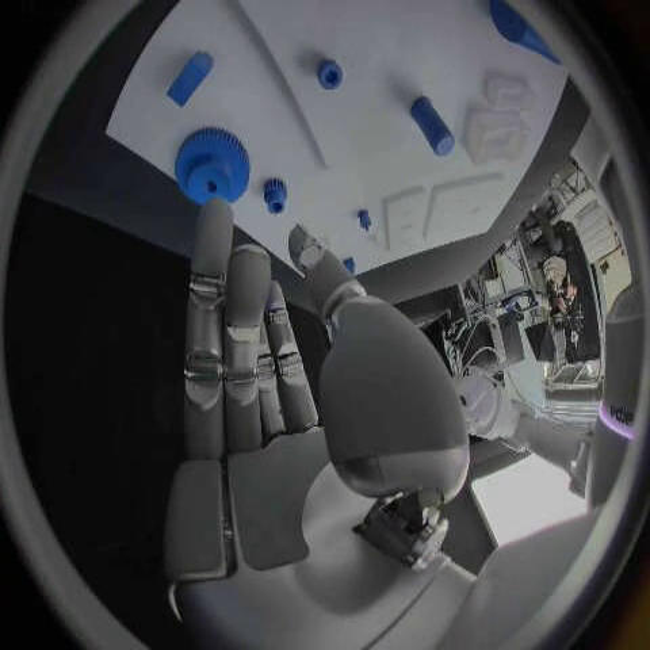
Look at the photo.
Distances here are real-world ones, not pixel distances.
| straight-line distance the spot at (423, 306) to the spot at (321, 233) | 1310 mm |
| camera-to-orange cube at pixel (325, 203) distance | Can't see any orange cube |
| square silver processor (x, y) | No square silver processor visible |
| small blue gear (x, y) | (276, 194) |
